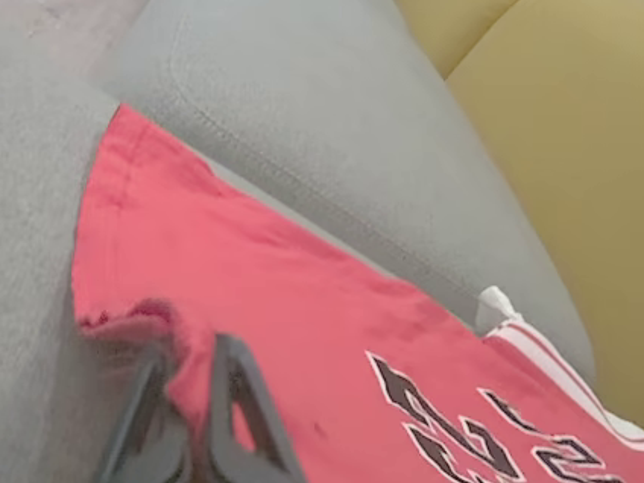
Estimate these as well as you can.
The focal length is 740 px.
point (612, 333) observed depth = 884 mm
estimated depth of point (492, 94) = 1481 mm
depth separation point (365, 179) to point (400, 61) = 514 mm
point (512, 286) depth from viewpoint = 745 mm
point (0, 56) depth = 372 mm
